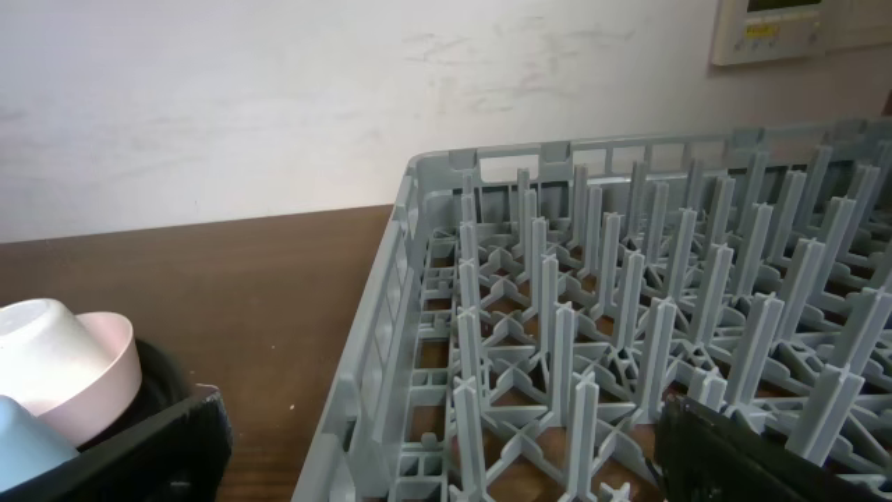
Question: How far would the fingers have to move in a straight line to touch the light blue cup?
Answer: 25.9 centimetres.

